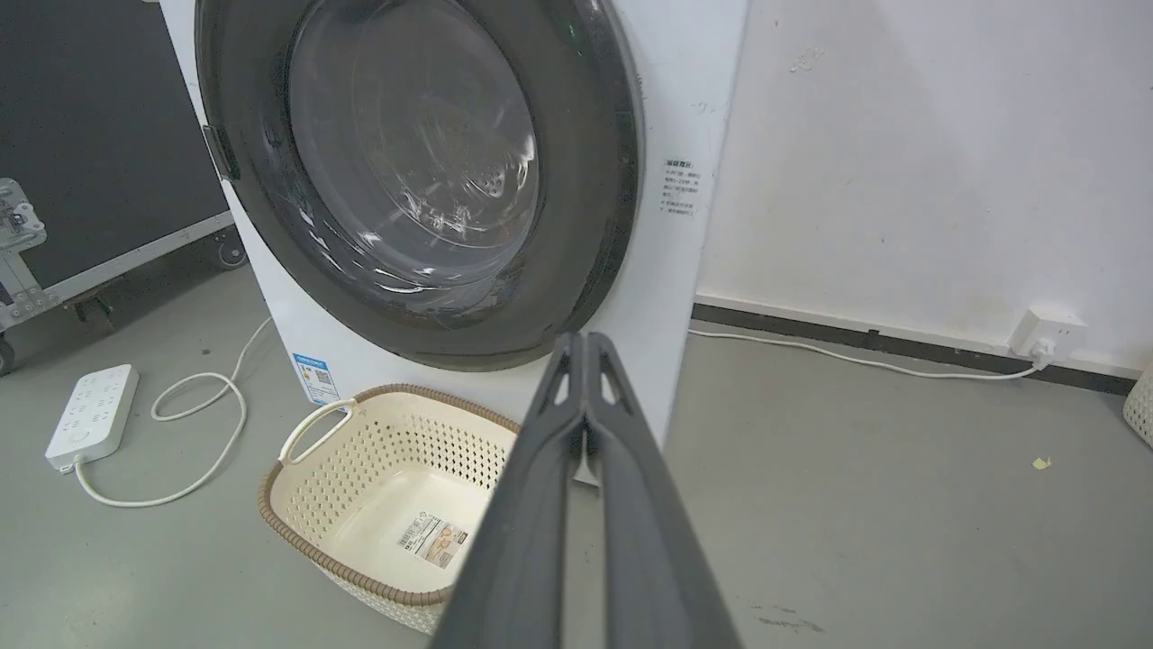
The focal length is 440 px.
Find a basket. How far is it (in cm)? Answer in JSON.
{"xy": [374, 501], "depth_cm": 64.7}
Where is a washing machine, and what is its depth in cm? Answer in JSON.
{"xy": [466, 142], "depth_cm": 46.4}
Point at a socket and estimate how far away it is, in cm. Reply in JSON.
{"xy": [1050, 325], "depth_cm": 80.7}
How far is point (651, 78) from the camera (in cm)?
34.9
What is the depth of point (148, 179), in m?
0.976
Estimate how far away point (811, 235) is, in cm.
89.1
